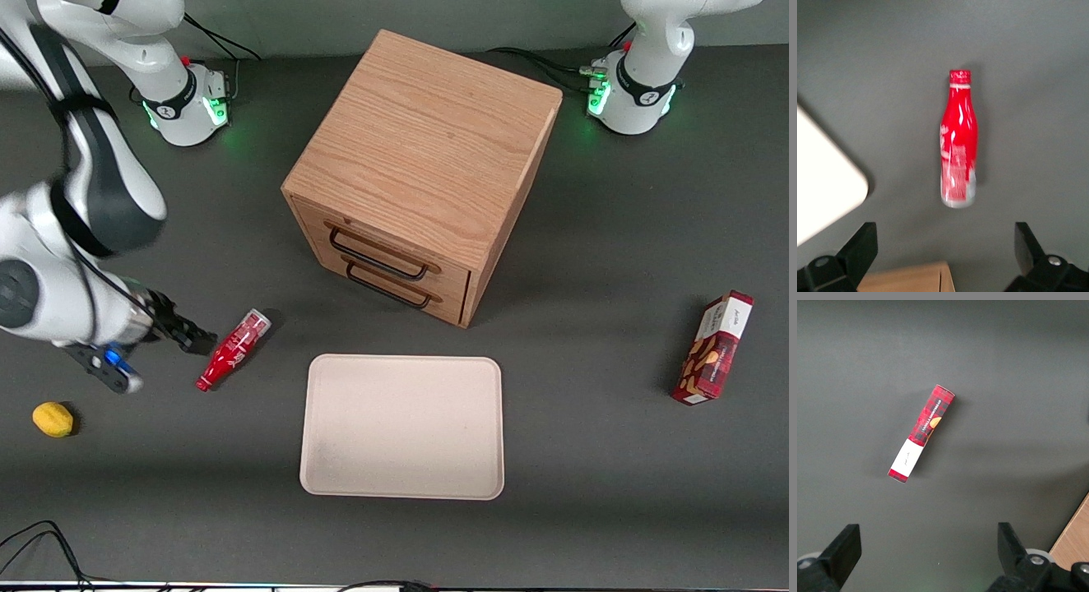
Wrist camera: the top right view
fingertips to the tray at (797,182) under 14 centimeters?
No.
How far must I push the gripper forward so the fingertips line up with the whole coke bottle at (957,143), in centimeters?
Close to 16.3 centimeters.
